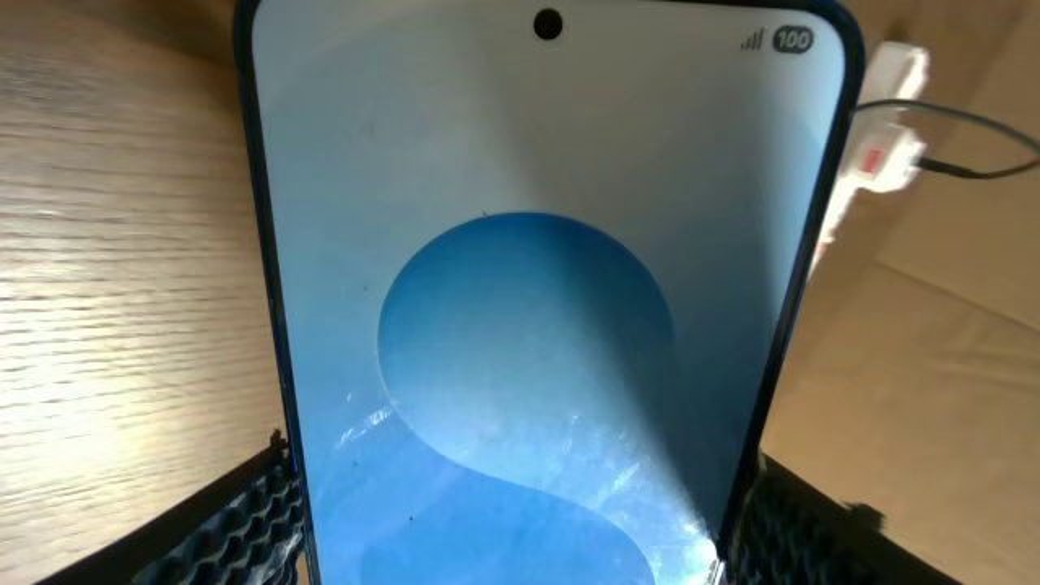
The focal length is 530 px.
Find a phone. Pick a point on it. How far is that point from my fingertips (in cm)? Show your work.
Where the fingertips would meet: pixel (518, 479), depth: about 9.5 cm
Phone: pixel (543, 164), depth: about 7.0 cm
Forward = object depth - fingertip depth = 7.0 - 9.5 = -2.5 cm
Right of the fingertips: about 0.4 cm
Down from the fingertips: about -5.1 cm
Distance = sqrt(forward^2 + right^2 + down^2) = sqrt((-2.5)^2 + 0.4^2 + (-5.1)^2) = 5.7 cm
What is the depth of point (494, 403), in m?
0.084
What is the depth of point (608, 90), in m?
0.066
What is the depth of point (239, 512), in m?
0.078
